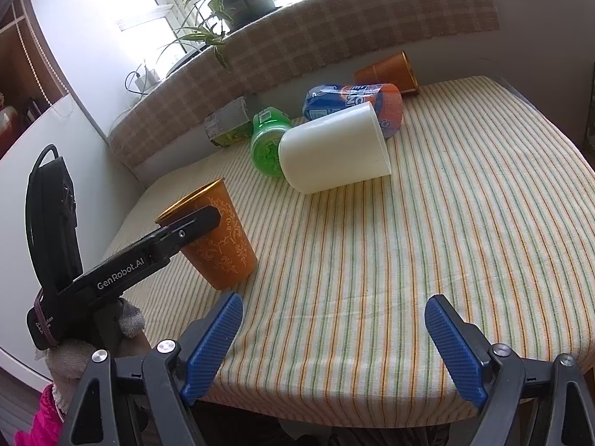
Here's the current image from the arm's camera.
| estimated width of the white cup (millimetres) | 67 |
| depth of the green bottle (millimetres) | 303 |
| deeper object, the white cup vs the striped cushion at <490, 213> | white cup |
